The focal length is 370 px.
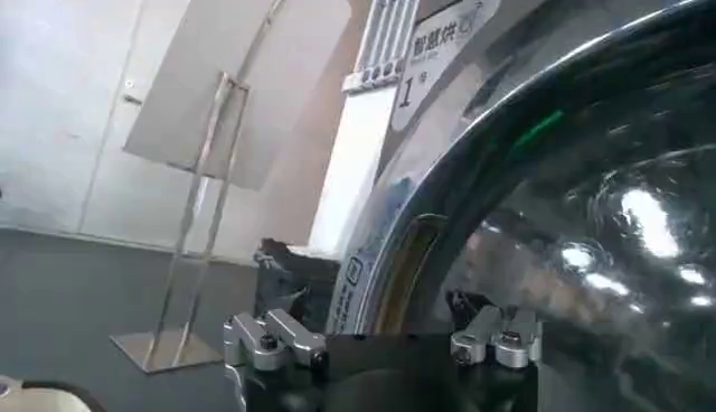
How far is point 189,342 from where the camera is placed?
142.6 cm

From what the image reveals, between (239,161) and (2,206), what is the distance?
2.096m

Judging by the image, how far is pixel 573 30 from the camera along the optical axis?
224 millimetres

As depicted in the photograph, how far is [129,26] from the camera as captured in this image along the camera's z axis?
8.825 feet

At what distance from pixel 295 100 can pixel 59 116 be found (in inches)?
80.35

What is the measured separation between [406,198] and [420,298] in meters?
0.093

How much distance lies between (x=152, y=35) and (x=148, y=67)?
246mm

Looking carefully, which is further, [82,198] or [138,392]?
[82,198]

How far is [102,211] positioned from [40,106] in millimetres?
777

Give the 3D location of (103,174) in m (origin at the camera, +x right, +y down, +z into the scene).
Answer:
(-1.910, -0.288, 2.704)

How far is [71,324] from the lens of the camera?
134.5cm

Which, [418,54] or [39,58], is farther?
[39,58]

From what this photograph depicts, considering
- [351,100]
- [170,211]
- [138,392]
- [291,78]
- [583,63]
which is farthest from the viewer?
[170,211]

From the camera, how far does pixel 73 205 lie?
2612 mm

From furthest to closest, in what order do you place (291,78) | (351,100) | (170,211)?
(170,211) > (351,100) > (291,78)

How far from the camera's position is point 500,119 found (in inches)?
10.23

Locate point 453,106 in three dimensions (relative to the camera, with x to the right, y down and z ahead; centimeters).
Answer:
(7.2, -8.4, 29.4)

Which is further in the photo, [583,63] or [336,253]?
[336,253]

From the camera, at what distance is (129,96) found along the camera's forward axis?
274.3 centimetres

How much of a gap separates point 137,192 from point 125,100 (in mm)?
686

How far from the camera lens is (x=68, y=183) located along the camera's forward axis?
2585 mm

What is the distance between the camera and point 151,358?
1.228 meters

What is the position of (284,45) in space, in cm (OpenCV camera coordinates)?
(-30.9, -66.6, 146.6)
